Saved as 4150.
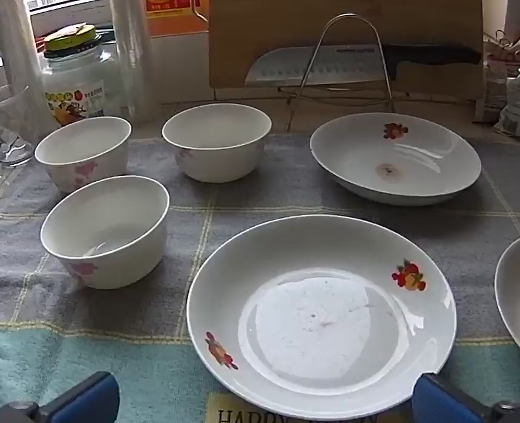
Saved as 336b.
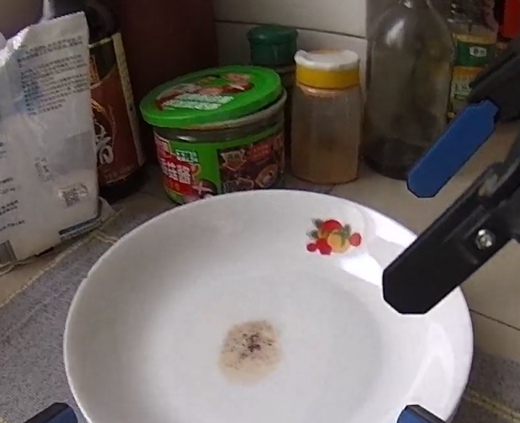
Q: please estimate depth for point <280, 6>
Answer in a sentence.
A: Relative to the camera, point <280, 6> sits at a depth of 400 millimetres.
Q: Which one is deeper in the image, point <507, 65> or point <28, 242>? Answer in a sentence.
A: Of the two, point <28, 242> and point <507, 65>, the farther is point <28, 242>.
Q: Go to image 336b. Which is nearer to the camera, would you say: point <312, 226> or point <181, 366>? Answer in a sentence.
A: Comparing point <312, 226> and point <181, 366>, the smaller distance from the camera belongs to point <181, 366>.
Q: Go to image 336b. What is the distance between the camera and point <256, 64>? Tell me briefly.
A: The camera depth at point <256, 64> is 384 millimetres.
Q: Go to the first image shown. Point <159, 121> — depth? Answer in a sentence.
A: Relative to the camera, point <159, 121> sits at a depth of 620 millimetres.
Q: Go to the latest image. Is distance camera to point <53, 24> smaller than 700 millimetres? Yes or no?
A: yes
